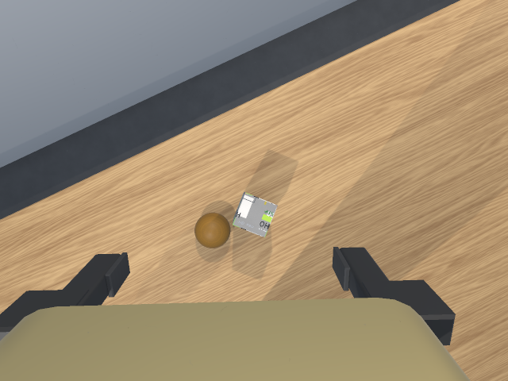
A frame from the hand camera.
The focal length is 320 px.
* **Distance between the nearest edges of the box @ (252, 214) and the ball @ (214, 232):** 0.9cm
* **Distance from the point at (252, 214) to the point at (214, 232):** 7.9cm
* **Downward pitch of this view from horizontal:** 87 degrees
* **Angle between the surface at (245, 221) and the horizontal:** 0 degrees
